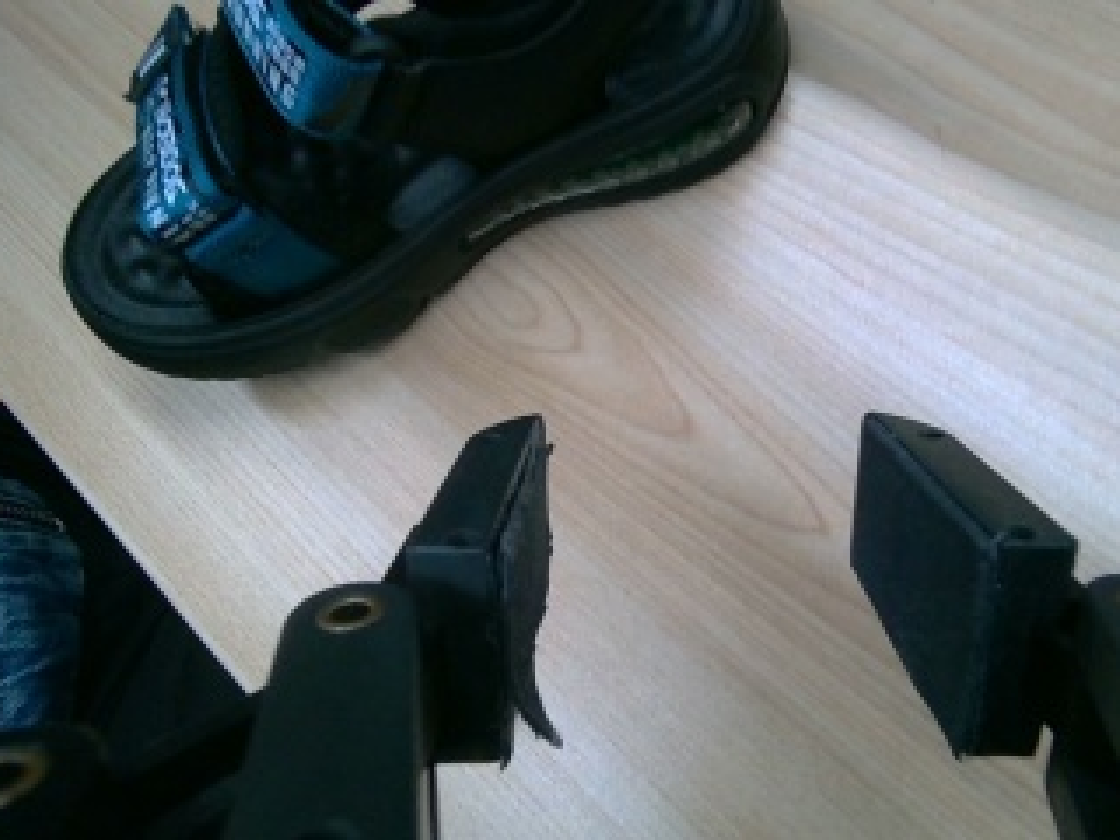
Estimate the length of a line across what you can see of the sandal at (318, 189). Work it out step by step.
Physical size ≈ 14.6 cm
Opposite edges: (92, 189), (666, 189)
Apparent size = 666 − 92 = 574 px
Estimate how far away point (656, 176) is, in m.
0.198
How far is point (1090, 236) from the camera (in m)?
0.182
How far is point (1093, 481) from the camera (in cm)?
16.6
